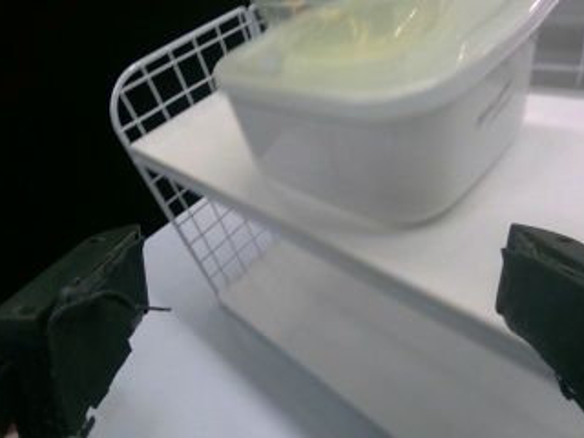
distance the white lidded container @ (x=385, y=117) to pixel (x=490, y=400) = 24.6 centimeters.
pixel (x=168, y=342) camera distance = 41.5 centimeters.
